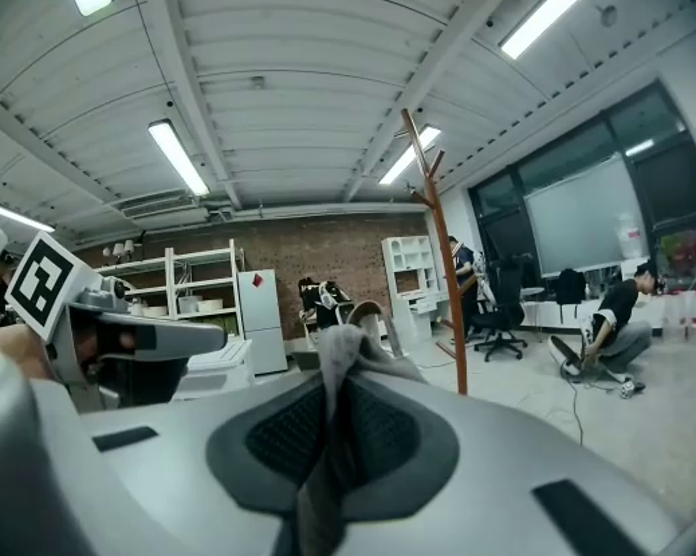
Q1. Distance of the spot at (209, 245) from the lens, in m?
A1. 2.869 m

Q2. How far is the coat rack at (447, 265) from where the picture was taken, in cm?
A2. 56.1 cm

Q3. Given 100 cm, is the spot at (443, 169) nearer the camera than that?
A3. no

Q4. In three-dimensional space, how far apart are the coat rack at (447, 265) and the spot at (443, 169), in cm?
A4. 322.1 cm

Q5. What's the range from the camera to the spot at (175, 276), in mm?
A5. 2618 mm

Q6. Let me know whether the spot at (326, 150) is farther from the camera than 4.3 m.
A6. no

